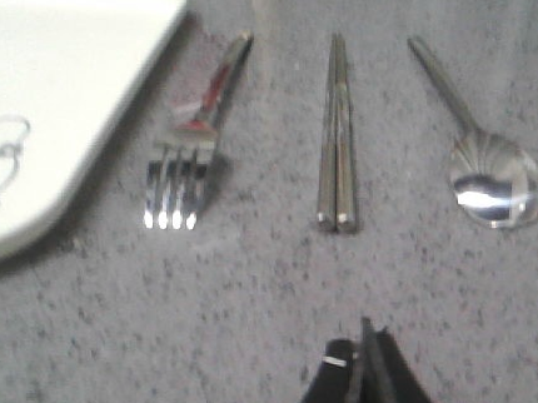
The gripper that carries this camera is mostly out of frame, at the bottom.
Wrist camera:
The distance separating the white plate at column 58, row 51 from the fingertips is 29 cm.
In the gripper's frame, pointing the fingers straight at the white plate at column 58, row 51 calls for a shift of 16 cm to the left and 4 cm up.
